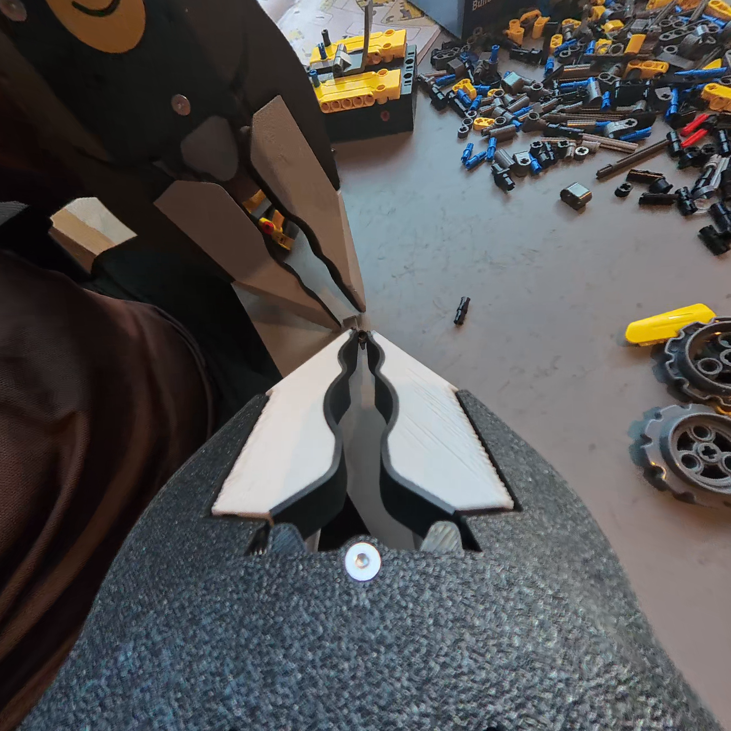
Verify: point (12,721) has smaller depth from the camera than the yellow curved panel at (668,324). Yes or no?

No

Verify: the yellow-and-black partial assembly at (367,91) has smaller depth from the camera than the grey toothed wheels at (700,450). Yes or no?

No

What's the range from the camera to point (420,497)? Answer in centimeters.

About 6.6 cm

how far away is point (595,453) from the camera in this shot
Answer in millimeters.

About 138 mm

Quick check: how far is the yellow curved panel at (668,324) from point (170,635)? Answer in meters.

About 0.204 m

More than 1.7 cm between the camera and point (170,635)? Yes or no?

Yes

